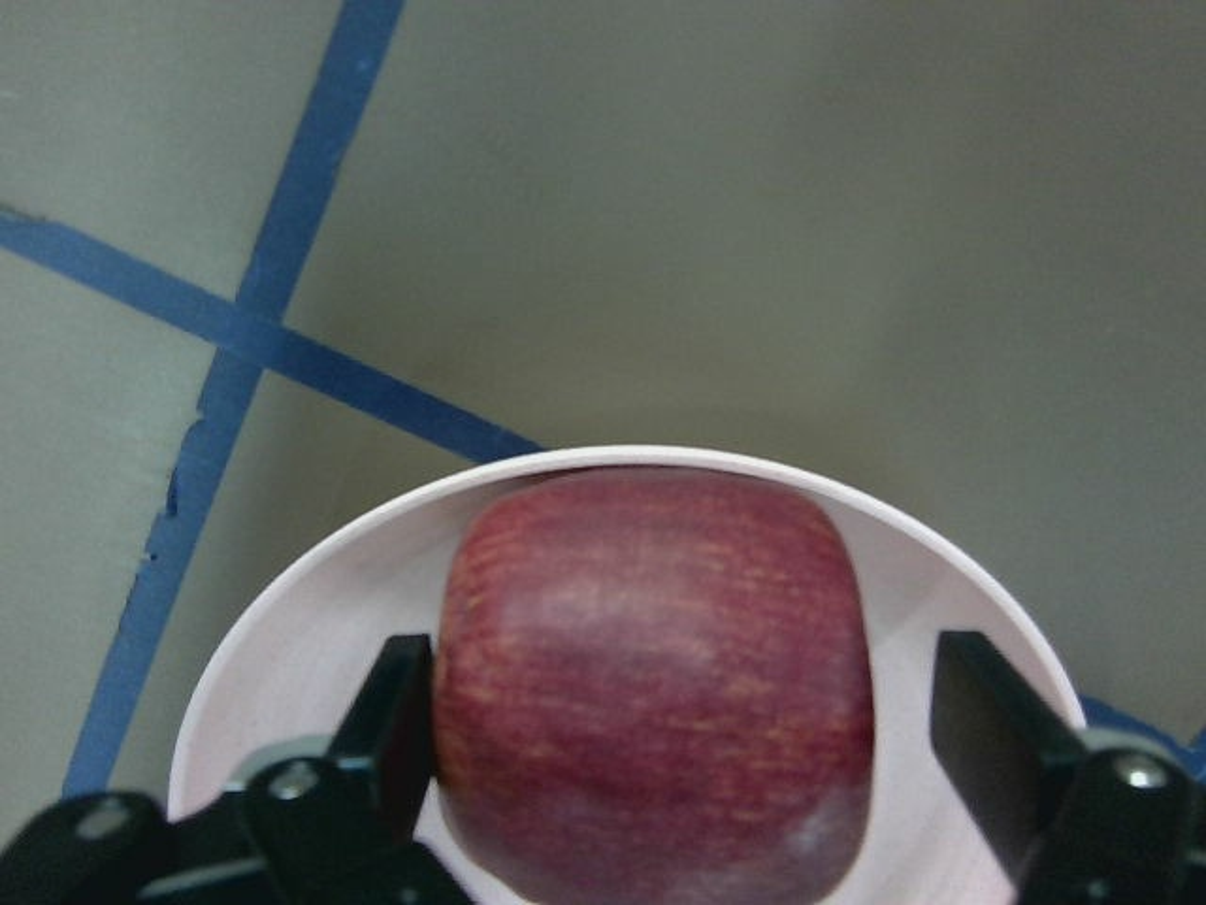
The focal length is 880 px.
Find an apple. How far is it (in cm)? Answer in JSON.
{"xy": [651, 696], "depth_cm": 12.1}
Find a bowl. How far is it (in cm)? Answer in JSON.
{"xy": [283, 677], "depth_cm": 18.3}
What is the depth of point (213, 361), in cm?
17.8
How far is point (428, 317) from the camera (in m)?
0.175
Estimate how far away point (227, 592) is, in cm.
19.6
